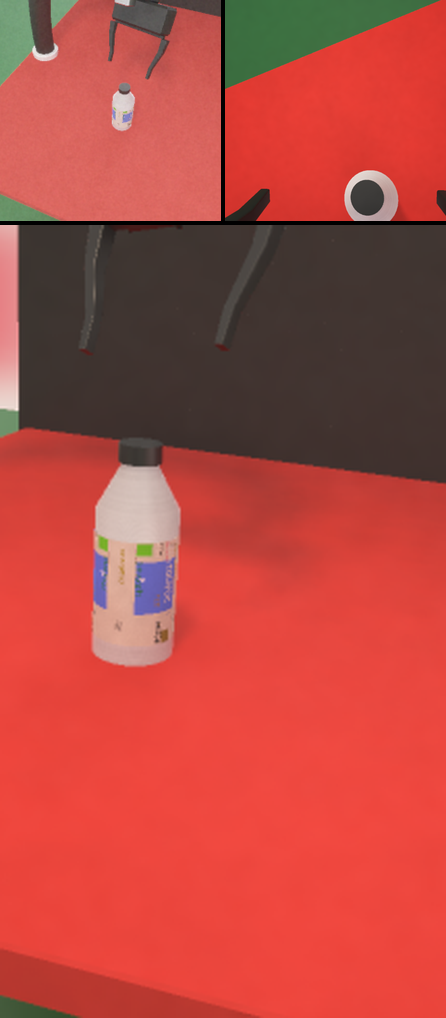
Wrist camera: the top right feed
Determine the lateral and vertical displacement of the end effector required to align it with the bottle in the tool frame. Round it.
Shift it 1 inch right and 1 inch down.
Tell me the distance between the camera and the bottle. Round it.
The camera is 8 inches from the bottle.
